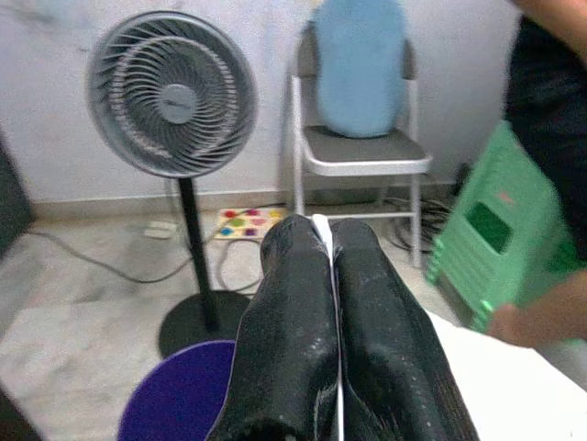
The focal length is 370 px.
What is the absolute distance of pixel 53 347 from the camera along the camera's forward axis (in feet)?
3.105

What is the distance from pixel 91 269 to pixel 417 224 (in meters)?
1.056

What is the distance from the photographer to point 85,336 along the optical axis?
38.28 inches

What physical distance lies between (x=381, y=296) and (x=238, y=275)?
113.8 centimetres

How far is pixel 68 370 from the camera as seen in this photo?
89.9 centimetres

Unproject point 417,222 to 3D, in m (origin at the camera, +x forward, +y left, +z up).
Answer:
(1.203, -0.405, -0.017)

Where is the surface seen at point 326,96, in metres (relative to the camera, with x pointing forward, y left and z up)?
(1.138, -0.104, 0.373)

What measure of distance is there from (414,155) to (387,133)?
0.164 meters

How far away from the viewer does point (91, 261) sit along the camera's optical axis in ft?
3.958

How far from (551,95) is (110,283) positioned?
3.925 ft

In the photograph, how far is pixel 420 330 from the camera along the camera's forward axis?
6.1cm

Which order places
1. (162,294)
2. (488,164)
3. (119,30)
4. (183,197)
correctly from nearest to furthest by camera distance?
(119,30) < (183,197) < (488,164) < (162,294)

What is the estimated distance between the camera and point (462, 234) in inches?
39.43

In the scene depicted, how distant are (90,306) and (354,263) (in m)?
1.170

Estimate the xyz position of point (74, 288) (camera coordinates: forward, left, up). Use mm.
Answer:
(1105, 652, -213)

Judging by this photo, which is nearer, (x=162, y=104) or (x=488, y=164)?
(x=162, y=104)

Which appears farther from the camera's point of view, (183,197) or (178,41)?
(183,197)

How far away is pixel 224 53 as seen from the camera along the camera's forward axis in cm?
56.4

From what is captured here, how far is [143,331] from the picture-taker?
3.241 ft

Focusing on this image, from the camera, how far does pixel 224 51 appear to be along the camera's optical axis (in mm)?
562

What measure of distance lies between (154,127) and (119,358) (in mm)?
638

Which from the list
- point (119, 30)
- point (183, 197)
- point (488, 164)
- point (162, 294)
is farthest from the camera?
point (162, 294)

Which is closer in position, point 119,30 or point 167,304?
point 119,30
